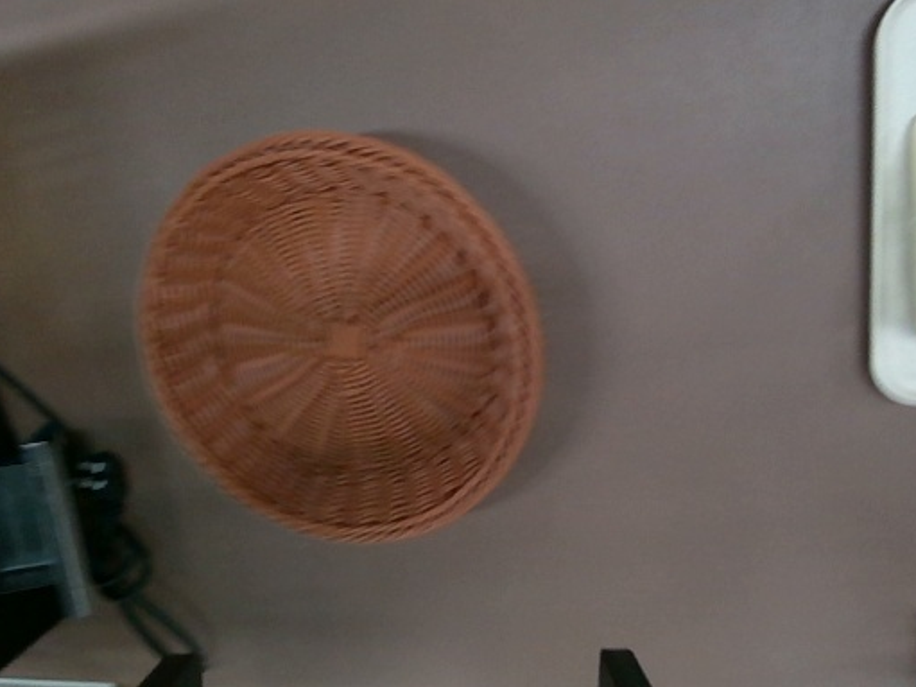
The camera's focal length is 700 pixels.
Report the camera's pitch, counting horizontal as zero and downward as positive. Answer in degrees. 71
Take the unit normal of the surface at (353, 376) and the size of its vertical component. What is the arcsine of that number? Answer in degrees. 85
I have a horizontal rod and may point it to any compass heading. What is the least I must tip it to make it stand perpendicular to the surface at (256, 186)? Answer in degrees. 35
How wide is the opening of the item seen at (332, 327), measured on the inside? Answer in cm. 27
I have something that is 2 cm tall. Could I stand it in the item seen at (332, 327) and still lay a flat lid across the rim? Yep.
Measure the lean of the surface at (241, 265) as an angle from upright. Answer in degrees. 69
